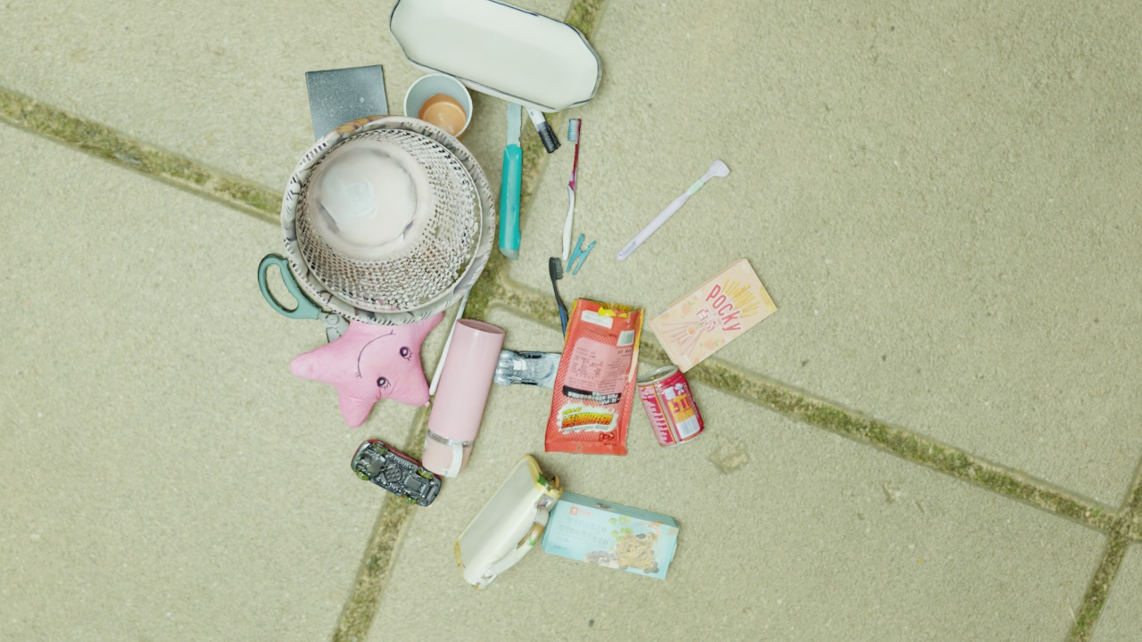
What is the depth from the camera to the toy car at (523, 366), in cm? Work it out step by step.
Edge pixels: (496, 365), (557, 369)
Physical size across the view ≈ 8.1 cm
Size in pixels = √((557 - 496)² + (369 - 365)²) = 61 px
Focal length ≈ 820 px
Depth = focal length · physical size / size in pixels = 820 · 8.1 / 61 = 108.9 cm
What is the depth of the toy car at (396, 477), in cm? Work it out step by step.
Edge pixels: (355, 452), (438, 493)
Physical size across the view ≈ 12.2 cm
Size in pixels = √((438 - 355)² + (493 - 452)²) = 93 px
Depth = focal length · physical size / size in pixels = 820 · 12.2 / 93 = 107.6 cm
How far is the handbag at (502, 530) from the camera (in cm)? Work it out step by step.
Edge pixels: (554, 475), (468, 584)
Physical size across the view ≈ 17.3 cm
Size in pixels = √((554 - 468)² + (584 - 475)²) = 139 px
Depth = focal length · physical size / size in pixels = 820 · 17.3 / 139 = 102.1 cm
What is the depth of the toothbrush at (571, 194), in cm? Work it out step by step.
Edge pixels: (574, 118), (565, 270)
Physical size across the view ≈ 20.0 cm
Size in pixels = √((574 - 565)² + (270 - 118)²) = 152 px
Depth = focal length · physical size / size in pixels = 820 · 20.0 / 152 = 107.9 cm
